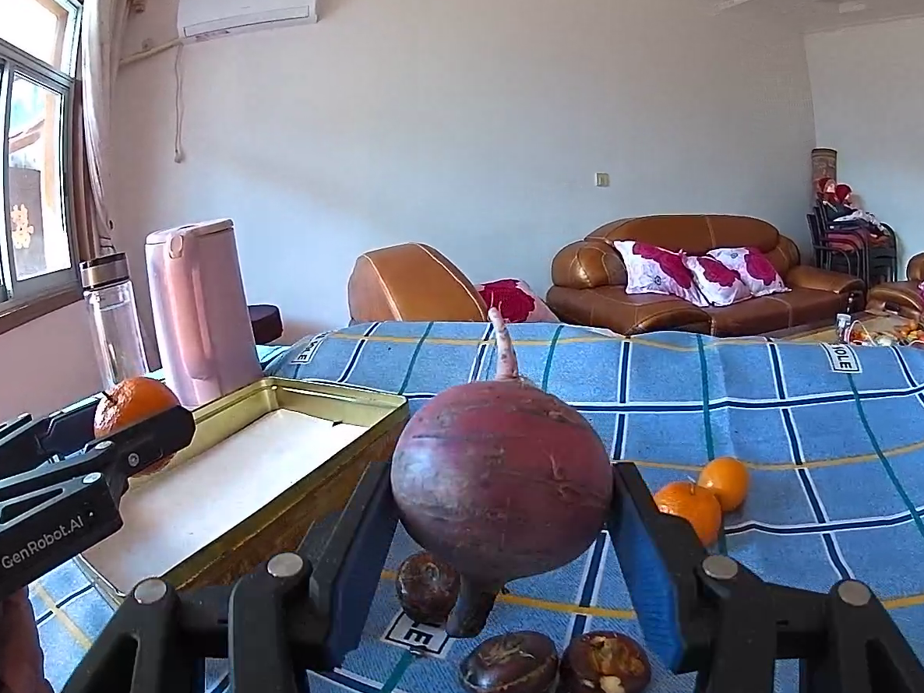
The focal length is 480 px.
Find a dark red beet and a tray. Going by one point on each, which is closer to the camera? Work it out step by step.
Dark red beet: pixel (503, 485), depth ≈ 9.1 cm
Tray: pixel (279, 453), depth ≈ 39.7 cm
Compare the depths: 9.1 < 39.7
Closer: dark red beet
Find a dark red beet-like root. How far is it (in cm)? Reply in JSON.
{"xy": [469, 615], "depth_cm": 10.5}
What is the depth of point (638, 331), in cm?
209.7
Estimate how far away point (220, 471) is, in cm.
36.5
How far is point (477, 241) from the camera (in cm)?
273.7
